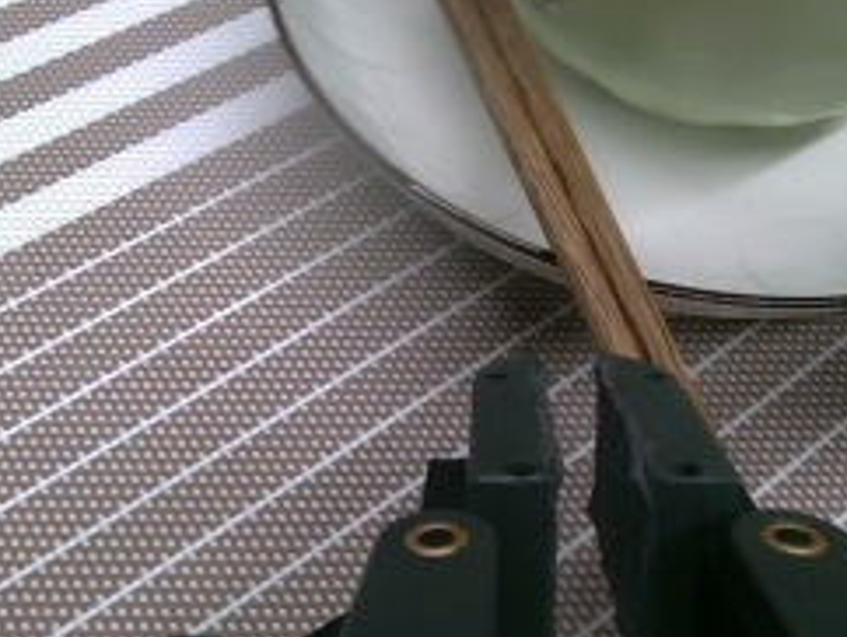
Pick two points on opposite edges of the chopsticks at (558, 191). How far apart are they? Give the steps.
Real size ~ 1.1 cm
Opposite edges: (531, 205), (591, 176)
Size in pixels = sqrt((591 - 531)**2 + (205 - 176)**2) = 67 px
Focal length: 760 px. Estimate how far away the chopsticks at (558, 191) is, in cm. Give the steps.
Distance = focal length * real size / size in pixels = 760 * 1.1 / 67 = 12.5 cm
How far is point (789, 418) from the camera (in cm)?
14.7
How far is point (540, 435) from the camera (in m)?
0.08
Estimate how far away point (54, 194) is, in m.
0.16
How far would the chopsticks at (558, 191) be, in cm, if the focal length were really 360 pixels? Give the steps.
Distance = focal length * real size / size in pixels = 360 * 1.1 / 67 = 5.9 cm
